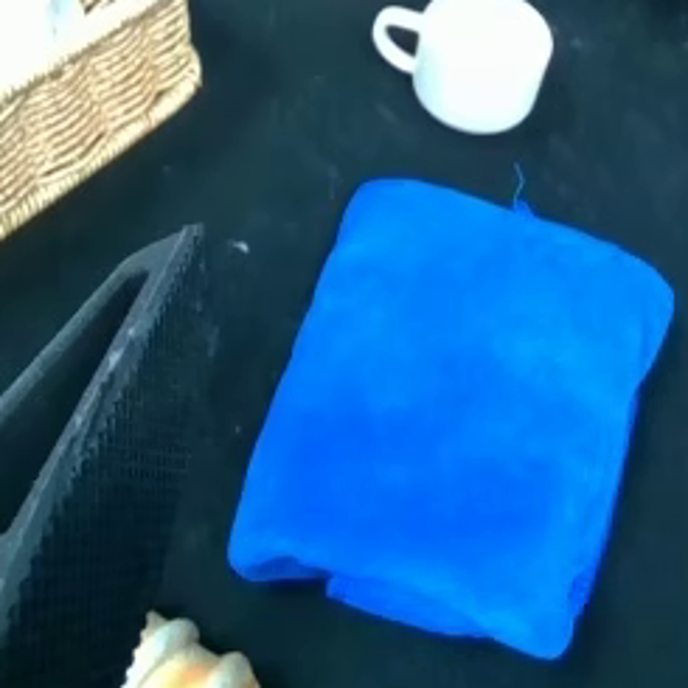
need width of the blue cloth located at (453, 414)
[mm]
114 mm
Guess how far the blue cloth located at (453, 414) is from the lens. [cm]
29.1 cm
